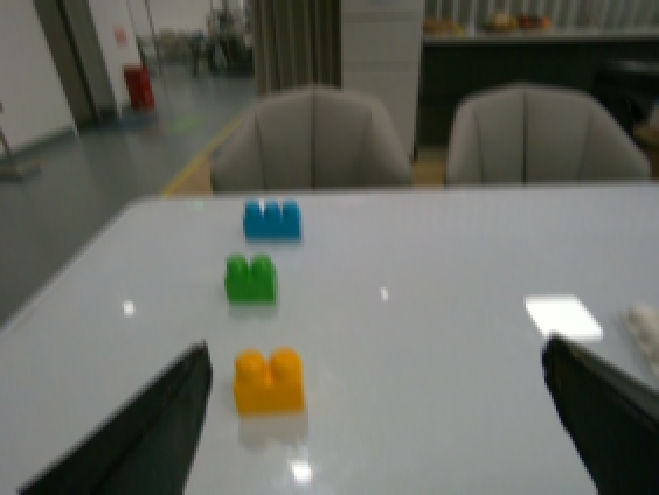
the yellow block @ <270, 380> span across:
64 millimetres
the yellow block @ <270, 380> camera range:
375 millimetres
